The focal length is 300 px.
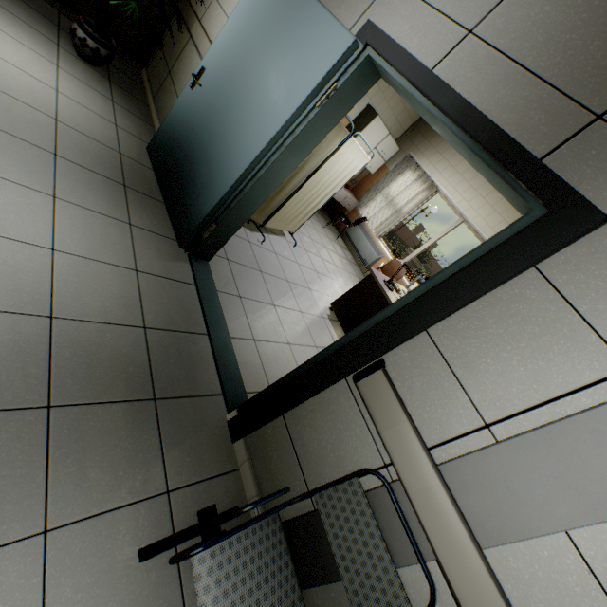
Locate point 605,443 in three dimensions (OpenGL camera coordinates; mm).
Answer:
(985, -456, -989)

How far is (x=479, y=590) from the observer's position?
1.10m

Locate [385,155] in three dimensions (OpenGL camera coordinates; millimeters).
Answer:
(1872, 3387, -6926)

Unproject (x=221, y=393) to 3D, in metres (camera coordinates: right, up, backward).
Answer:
(-0.59, -0.64, -2.18)

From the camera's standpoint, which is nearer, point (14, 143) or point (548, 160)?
point (548, 160)

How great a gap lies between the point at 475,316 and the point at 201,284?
7.03ft

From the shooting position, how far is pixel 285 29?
2.23 meters

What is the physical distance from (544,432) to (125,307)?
228 centimetres

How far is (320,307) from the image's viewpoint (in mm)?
4316

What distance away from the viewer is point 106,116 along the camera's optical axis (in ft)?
10.3

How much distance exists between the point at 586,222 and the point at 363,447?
1308mm

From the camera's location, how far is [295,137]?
2203 mm

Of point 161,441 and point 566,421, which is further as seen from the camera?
point 161,441

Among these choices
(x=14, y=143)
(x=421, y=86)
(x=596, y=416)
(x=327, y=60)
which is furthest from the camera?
(x=14, y=143)

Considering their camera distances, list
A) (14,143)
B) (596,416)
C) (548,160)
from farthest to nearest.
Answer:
(14,143)
(548,160)
(596,416)

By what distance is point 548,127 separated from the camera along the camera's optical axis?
126 cm

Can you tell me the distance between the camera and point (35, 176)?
208 centimetres

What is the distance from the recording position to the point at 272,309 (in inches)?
132

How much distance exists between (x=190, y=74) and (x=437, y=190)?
5.39 m

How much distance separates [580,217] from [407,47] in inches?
54.6

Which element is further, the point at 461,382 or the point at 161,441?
the point at 161,441

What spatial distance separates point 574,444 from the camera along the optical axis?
1.03 m

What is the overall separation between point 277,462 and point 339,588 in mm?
635
